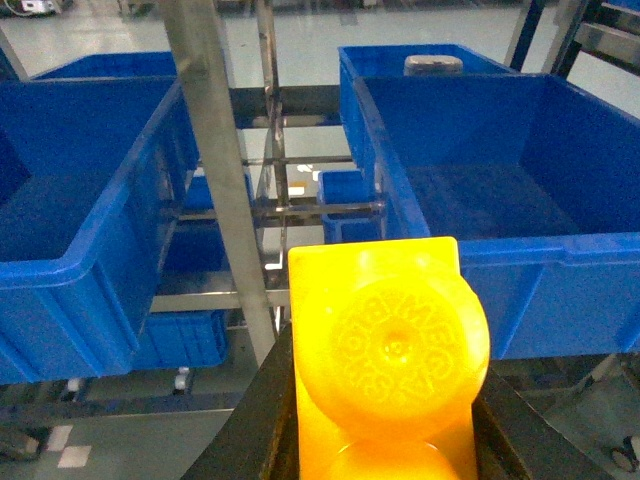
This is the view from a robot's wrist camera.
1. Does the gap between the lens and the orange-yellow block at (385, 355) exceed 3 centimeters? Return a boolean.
true
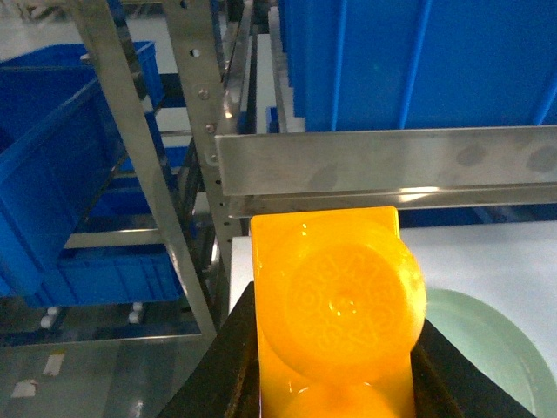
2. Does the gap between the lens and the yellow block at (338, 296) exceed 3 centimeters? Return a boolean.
true
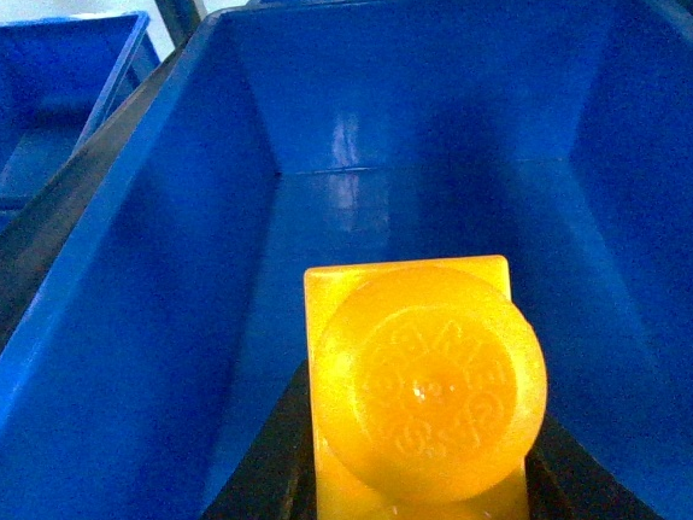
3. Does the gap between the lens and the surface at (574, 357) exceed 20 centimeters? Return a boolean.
true
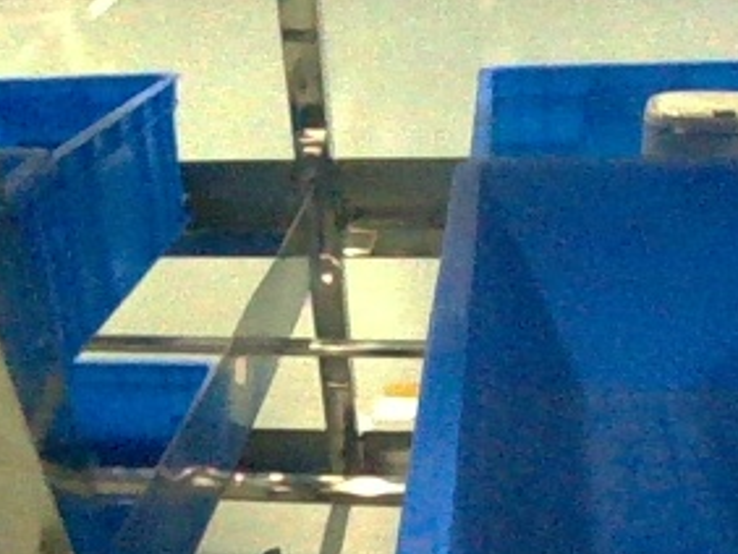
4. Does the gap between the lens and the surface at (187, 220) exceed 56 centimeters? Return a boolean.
true
